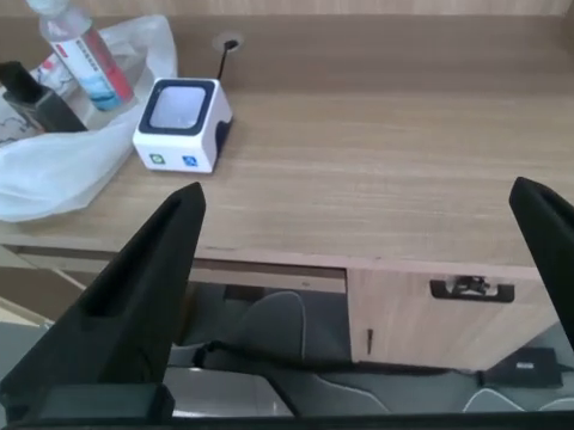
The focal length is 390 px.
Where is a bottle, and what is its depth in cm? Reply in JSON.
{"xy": [69, 34], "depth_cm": 45.0}
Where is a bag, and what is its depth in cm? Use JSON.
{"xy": [37, 174], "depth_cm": 45.1}
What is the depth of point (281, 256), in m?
0.458
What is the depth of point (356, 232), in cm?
46.1
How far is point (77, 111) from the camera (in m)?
0.588
